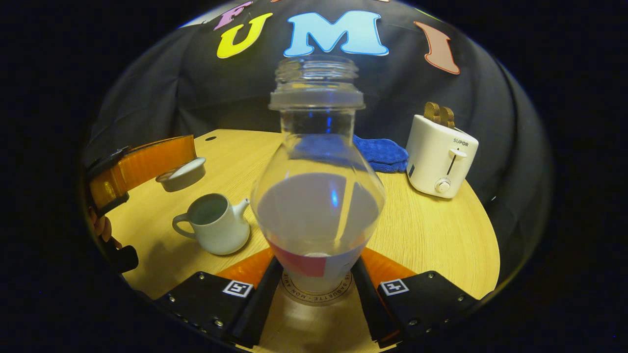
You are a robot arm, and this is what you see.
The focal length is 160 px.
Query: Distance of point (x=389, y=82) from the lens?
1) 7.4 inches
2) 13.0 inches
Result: 2
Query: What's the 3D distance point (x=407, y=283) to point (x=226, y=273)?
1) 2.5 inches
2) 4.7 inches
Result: 2
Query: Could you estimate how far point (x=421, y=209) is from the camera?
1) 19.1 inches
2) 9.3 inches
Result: 2
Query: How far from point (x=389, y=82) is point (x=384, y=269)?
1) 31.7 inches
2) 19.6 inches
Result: 2
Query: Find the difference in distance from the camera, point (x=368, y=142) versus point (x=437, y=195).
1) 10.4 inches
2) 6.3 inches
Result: 2
